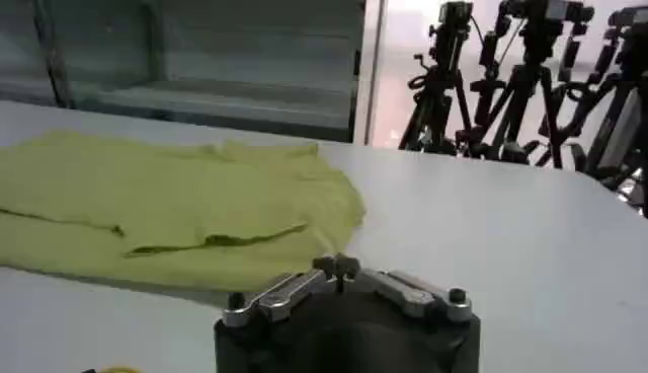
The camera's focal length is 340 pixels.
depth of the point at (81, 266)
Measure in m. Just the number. 0.261
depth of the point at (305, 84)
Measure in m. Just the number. 1.363
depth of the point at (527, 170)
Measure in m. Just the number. 0.508
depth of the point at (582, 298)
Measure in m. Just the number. 0.261
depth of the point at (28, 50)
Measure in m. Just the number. 1.568
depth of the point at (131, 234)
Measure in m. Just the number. 0.301
